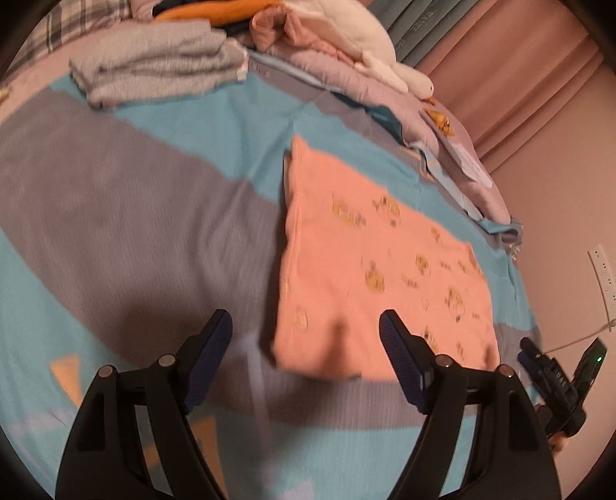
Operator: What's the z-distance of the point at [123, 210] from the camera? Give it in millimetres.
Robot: 129
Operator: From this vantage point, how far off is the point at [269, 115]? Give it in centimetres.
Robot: 26.1
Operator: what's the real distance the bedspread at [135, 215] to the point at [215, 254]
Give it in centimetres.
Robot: 6.8
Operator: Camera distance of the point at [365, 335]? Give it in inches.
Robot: 6.8
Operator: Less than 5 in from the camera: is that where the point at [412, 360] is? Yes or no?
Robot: Yes
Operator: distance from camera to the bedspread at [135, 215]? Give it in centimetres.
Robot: 13.3
